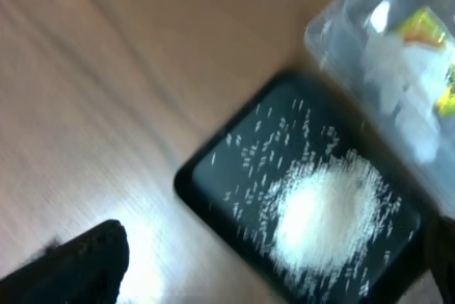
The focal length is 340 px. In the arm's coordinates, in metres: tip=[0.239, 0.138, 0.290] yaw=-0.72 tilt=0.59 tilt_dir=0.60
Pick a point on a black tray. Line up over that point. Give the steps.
Black tray: pixel (220, 163)
Where the gripper would land: (229, 174)
Gap right in the picture ≈ -0.010 m
Gap up in the picture ≈ 0.011 m
Picture right, in the arm's axes = (cos(yaw), sin(yaw)) = (cos(-0.72), sin(-0.72)) = (0.752, -0.659)
Picture up, in the arm's axes = (-sin(yaw), cos(yaw)) = (0.659, 0.752)
Move = gap right × picture right + gap up × picture up = -0.010 × (0.752, -0.659) + 0.011 × (0.659, 0.752) = (0.000, 0.015) m
New position = tip + move = (0.239, 0.138) + (0.000, 0.015) = (0.239, 0.153) m
Length of the move = √(0.000² + 0.015²) = 0.015 m
Lined up before moving (within 0.02 m)? 0.015 < 0.02, so yes
